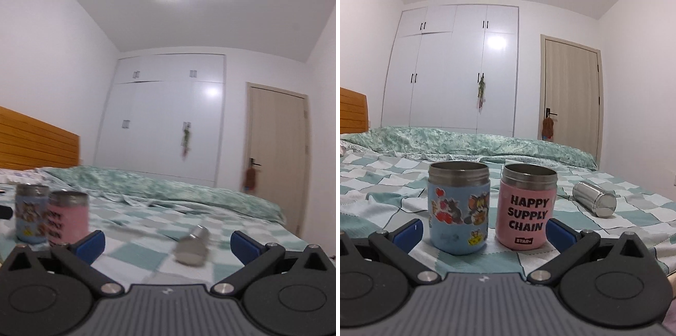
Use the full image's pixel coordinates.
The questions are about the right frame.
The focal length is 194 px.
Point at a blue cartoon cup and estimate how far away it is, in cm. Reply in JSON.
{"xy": [459, 210], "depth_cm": 21.4}
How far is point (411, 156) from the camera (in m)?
0.991
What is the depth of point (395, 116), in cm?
222.2
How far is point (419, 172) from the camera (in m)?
0.708
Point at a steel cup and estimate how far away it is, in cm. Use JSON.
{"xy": [595, 198], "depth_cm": 39.1}
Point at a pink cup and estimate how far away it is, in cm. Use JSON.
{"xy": [527, 207], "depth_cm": 23.3}
